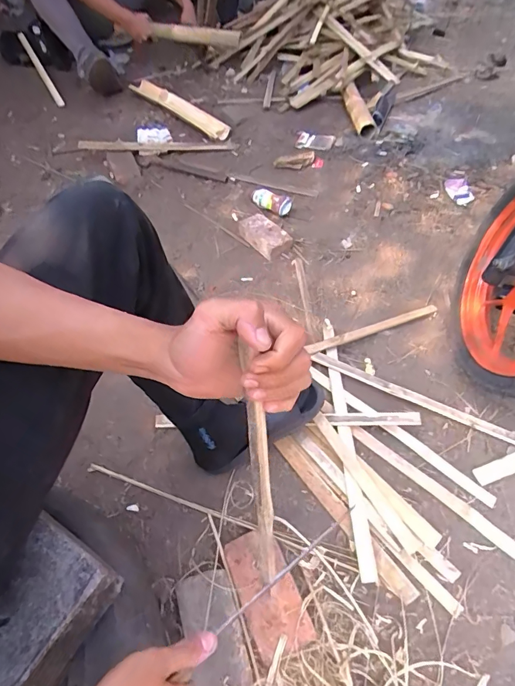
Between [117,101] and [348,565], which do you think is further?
[117,101]

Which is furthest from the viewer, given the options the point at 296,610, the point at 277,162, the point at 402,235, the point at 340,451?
the point at 277,162

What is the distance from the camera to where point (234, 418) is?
73.3 cm

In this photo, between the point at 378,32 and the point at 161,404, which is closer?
the point at 161,404

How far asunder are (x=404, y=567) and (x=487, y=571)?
0.14 m

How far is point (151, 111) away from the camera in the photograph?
5.577ft

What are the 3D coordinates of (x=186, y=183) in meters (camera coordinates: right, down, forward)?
(-0.240, -0.535, 1.421)

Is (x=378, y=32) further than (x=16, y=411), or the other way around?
(x=378, y=32)

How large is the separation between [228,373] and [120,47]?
2.28 metres

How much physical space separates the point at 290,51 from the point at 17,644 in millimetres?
2199

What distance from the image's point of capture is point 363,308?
3.390 ft

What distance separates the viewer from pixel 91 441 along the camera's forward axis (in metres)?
0.86

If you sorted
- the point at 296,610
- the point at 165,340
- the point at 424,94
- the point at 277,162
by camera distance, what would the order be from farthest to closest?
the point at 424,94 → the point at 277,162 → the point at 296,610 → the point at 165,340

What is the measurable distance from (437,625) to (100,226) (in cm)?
73.7

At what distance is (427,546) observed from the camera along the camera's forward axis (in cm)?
70.6

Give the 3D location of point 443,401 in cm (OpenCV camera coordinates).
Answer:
(38.9, 12.4, 88.6)

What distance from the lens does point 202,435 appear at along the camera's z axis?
717 millimetres

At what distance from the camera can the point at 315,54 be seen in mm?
1728

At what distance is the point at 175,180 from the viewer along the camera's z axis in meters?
1.45

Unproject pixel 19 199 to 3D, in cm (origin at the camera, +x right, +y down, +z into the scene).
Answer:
(-83.0, -50.3, 147.6)

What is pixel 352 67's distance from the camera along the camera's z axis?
180.6 centimetres

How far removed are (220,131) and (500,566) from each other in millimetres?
1540

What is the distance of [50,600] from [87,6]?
2334 mm
